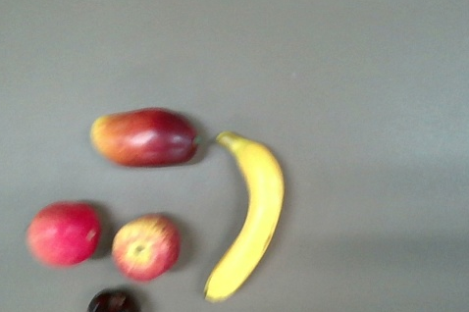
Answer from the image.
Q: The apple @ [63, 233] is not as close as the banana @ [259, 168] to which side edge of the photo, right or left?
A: right
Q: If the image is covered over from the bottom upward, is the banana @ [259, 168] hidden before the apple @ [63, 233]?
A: no
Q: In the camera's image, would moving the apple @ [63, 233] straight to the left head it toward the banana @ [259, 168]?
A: no
